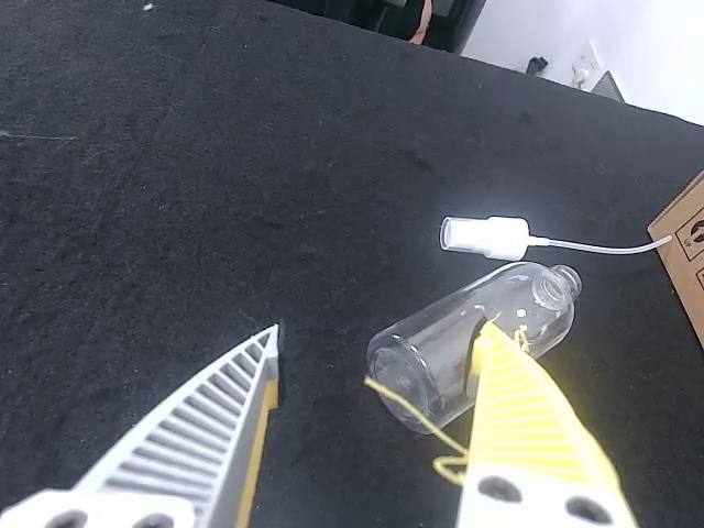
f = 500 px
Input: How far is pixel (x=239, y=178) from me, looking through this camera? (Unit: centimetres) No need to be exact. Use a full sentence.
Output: Pixel (x=239, y=178) lies at roughly 26 centimetres from the camera.
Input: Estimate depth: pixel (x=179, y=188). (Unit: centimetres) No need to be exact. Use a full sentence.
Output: The distance from the camera to pixel (x=179, y=188) is 25 centimetres.
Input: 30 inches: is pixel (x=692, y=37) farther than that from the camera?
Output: yes
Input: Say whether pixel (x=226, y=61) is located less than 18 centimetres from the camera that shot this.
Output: no
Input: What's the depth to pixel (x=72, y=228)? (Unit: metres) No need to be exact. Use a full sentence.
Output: The z-distance from the camera to pixel (x=72, y=228) is 0.22 metres.
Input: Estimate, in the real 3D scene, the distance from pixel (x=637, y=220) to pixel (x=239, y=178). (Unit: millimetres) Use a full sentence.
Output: The segment joining pixel (x=637, y=220) and pixel (x=239, y=178) has a length of 251 millimetres.
